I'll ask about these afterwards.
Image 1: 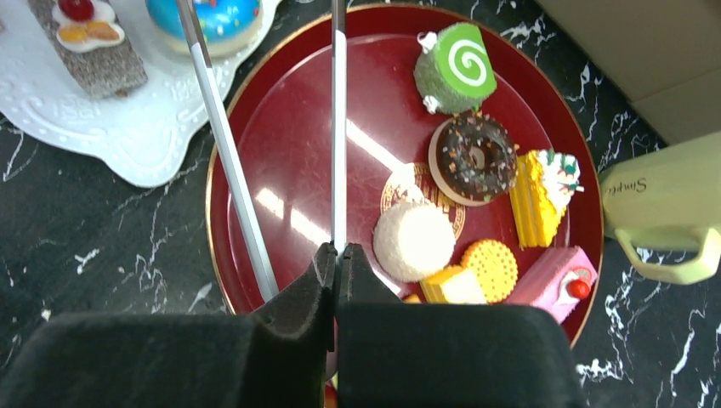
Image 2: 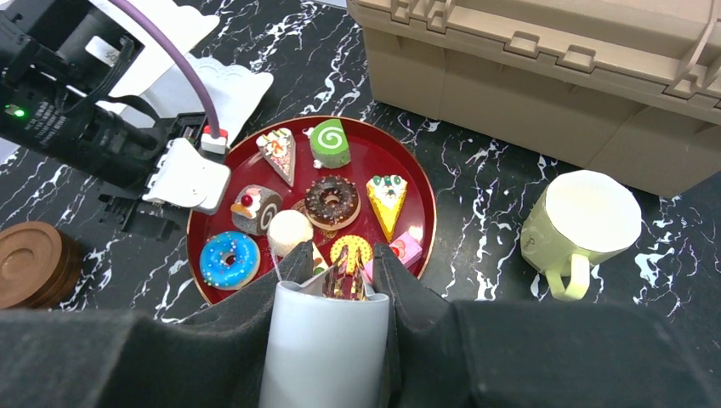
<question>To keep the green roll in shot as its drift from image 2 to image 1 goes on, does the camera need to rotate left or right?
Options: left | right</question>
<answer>right</answer>
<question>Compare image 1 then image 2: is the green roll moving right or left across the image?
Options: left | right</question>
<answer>left</answer>
